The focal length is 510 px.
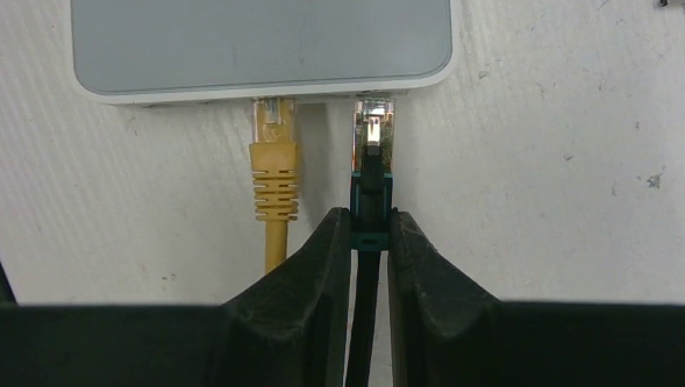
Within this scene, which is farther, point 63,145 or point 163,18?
point 63,145

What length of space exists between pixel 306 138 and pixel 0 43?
0.334ft

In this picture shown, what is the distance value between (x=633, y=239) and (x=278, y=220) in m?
0.12

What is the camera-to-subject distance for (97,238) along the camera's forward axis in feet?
0.58

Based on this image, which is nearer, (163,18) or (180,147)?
(163,18)

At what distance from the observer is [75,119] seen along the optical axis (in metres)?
0.17

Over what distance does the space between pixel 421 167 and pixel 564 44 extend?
6.1 centimetres

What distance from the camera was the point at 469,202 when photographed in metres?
0.17

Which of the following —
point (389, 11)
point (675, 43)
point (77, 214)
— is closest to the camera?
point (389, 11)

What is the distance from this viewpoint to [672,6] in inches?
5.88

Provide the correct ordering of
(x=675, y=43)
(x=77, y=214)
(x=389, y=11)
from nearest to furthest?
(x=389, y=11) → (x=675, y=43) → (x=77, y=214)

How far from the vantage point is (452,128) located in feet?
0.53

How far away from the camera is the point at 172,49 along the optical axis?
13.2 cm

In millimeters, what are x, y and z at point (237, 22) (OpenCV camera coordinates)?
(-27, -44, 130)

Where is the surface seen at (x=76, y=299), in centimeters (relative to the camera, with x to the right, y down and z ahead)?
(-9.1, 3.6, 18.3)

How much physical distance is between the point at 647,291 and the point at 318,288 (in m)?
0.14

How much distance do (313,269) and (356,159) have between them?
0.165 feet

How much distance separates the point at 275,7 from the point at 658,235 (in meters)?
0.14

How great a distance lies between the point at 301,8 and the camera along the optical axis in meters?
0.13

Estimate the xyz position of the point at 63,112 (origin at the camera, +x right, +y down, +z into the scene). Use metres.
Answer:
(-0.090, -0.027, 0.168)

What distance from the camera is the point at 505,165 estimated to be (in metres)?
0.16

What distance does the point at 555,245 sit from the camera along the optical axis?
16.9 cm
